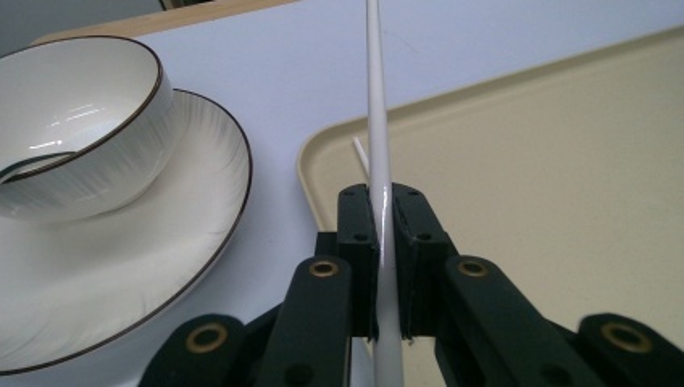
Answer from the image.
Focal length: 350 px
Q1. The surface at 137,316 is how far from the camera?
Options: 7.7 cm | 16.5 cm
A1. 16.5 cm

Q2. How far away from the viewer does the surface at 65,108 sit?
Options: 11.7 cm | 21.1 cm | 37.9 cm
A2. 21.1 cm

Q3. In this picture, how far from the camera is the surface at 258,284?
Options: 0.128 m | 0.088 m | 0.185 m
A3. 0.185 m

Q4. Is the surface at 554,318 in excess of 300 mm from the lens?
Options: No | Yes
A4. No

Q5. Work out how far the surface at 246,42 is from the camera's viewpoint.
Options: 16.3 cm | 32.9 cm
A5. 32.9 cm

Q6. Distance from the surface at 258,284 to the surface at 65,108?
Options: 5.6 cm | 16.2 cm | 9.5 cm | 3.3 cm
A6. 16.2 cm

